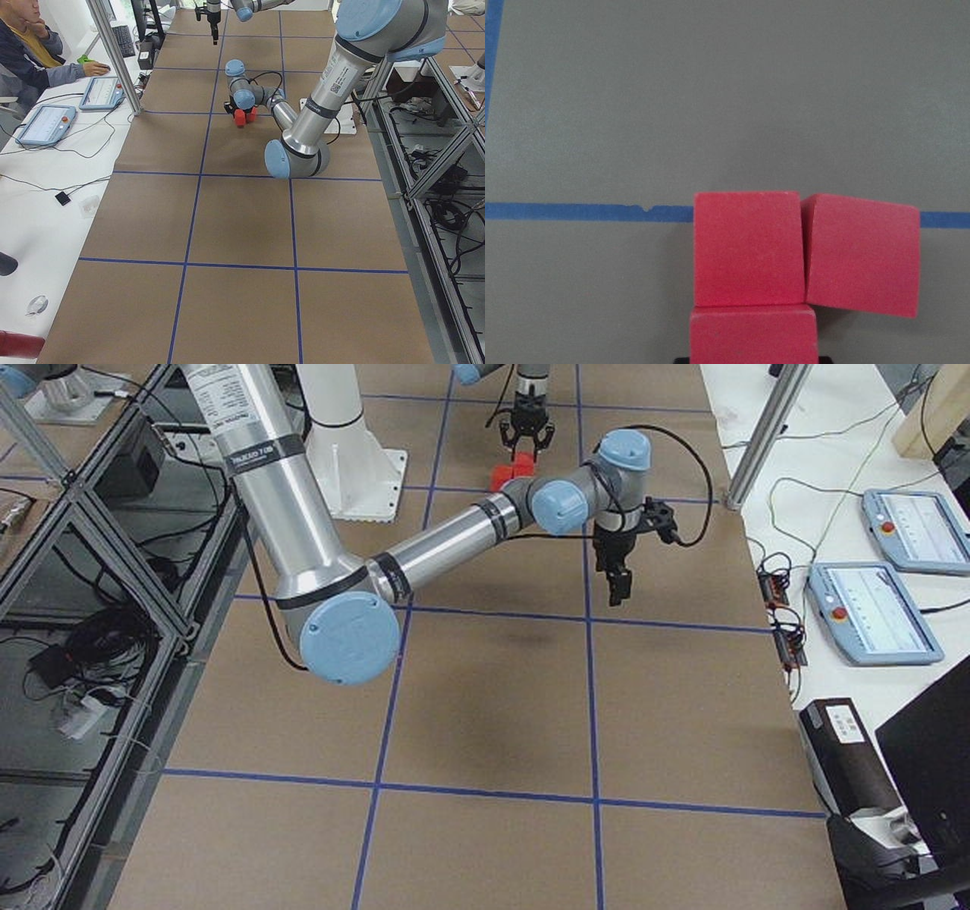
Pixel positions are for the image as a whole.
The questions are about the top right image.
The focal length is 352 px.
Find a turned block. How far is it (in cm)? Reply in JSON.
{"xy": [861, 254], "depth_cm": 16.2}
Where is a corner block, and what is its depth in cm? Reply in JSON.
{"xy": [748, 245], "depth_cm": 16.1}
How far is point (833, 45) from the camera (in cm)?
23.2
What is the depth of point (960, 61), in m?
0.234
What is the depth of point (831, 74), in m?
0.228
